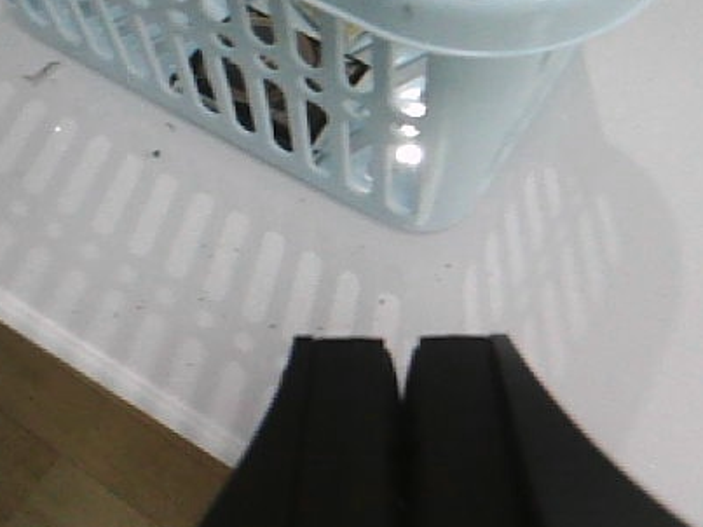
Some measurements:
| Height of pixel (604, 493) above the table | 0.26 m. |
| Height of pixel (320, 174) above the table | 0.02 m. |
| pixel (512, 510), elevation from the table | 0.25 m. |
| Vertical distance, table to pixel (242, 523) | 0.25 m. |
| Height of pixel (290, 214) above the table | 0.00 m. |
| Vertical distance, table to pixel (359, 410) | 0.24 m. |
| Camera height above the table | 0.34 m. |
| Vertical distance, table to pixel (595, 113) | 0.00 m. |
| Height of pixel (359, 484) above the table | 0.25 m. |
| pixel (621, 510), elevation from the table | 0.26 m. |
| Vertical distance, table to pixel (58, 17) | 0.04 m. |
